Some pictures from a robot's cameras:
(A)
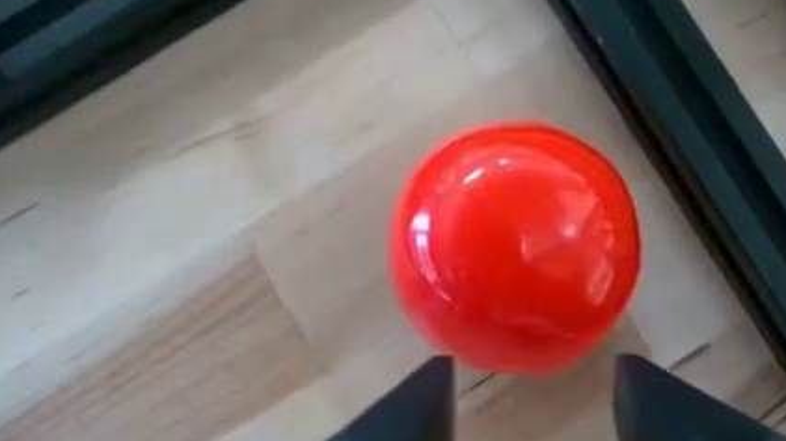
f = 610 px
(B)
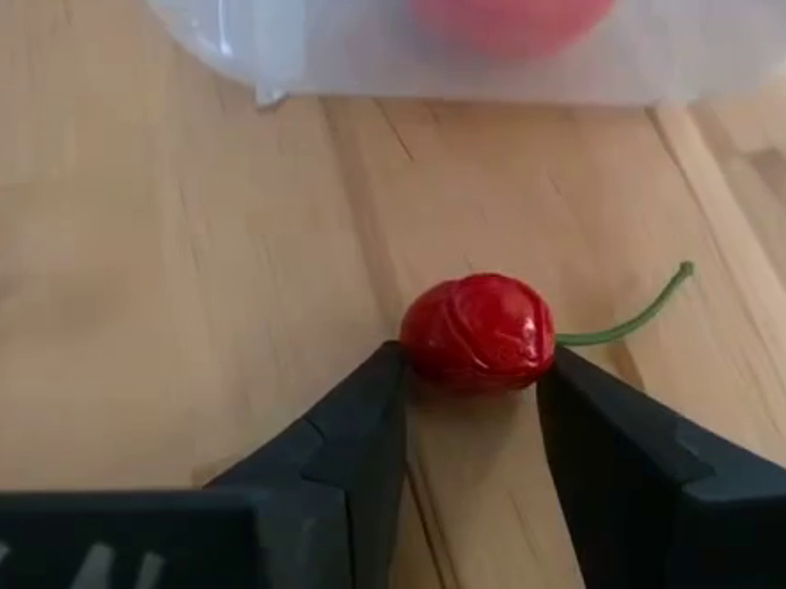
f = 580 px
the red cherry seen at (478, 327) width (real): 2.6 cm
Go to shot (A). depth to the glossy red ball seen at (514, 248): 12.0 cm
